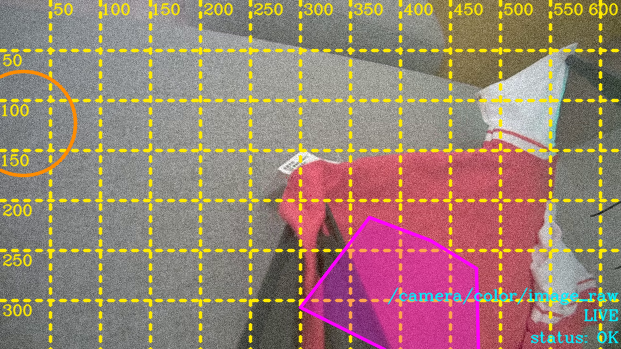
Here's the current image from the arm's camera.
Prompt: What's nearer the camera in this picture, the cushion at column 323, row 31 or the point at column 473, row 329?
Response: the point at column 473, row 329

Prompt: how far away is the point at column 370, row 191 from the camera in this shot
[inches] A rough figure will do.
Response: about 7 inches

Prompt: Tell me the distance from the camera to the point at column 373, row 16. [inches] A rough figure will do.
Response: about 18 inches

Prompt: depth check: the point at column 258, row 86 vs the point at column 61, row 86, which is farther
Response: the point at column 258, row 86

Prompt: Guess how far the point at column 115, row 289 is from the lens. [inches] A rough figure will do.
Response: about 5 inches

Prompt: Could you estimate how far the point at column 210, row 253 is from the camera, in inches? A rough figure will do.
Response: about 5 inches

